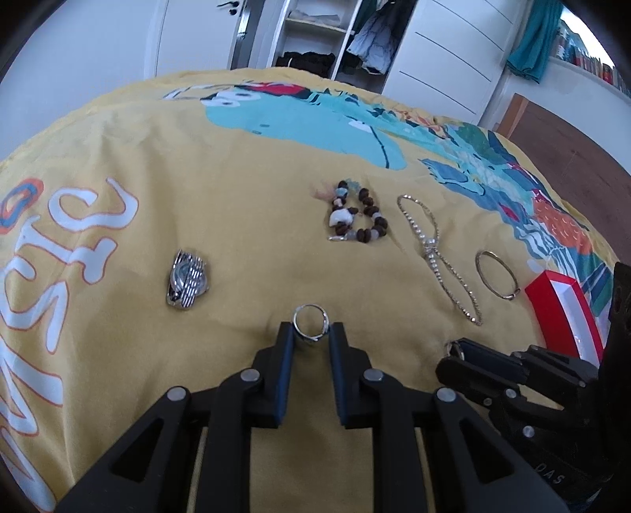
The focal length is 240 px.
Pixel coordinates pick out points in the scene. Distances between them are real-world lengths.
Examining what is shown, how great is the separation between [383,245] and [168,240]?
0.500 ft

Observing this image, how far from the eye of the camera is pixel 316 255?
0.157 metres

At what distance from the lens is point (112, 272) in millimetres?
104

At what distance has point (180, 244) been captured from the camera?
136 mm

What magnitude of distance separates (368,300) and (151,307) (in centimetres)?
12.4

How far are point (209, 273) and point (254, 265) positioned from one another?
0.027m

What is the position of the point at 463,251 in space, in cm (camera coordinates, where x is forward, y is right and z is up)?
(21.5, 15.5, 1.4)

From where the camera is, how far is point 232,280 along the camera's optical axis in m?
0.131

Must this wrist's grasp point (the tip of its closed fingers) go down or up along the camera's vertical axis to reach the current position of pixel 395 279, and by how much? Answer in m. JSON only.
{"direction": "up", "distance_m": 0.026}

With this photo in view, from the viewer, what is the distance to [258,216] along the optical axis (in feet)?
0.544

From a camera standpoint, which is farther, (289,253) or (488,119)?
(488,119)

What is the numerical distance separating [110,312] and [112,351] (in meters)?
0.022

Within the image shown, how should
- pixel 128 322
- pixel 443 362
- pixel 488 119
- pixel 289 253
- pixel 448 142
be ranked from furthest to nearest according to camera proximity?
pixel 488 119
pixel 448 142
pixel 289 253
pixel 443 362
pixel 128 322

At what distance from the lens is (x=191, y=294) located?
119mm

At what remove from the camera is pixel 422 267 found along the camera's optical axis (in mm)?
177

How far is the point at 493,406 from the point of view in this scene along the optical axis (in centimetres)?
8.3

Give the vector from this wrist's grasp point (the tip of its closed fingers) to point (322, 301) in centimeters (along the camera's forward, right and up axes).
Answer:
(0.6, 0.6, 1.5)

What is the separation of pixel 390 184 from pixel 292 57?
141.4cm

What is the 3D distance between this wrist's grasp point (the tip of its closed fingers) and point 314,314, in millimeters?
9

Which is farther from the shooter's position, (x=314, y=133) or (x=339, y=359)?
(x=314, y=133)

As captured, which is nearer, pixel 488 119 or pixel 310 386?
pixel 310 386

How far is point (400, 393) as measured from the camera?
2.69 inches

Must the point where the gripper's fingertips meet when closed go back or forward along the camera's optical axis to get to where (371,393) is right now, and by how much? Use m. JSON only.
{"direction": "back", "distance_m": 0.059}

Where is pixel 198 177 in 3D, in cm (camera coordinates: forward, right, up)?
(17.7, -9.5, 7.4)

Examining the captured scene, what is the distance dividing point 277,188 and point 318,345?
0.422 ft

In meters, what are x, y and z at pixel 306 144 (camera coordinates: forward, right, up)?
(0.261, -0.007, 0.144)

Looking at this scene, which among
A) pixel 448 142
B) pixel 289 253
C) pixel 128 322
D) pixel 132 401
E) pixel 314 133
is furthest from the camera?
pixel 448 142
